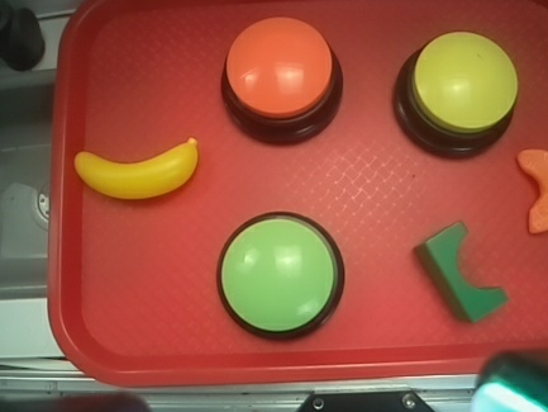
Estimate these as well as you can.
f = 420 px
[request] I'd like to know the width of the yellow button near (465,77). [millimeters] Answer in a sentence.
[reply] A gripper closing on the yellow button near (465,77) needs an opening of about 63 mm.
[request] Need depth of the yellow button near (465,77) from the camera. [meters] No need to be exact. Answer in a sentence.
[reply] In this image, the depth of the yellow button near (465,77) is roughly 0.25 m.
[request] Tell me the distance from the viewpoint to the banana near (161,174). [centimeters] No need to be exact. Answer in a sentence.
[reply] The camera sees the banana near (161,174) at a depth of 26 cm.
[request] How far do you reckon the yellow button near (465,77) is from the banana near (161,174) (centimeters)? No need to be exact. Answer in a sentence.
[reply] A string stretched from the yellow button near (465,77) to the banana near (161,174) would measure 20 cm.
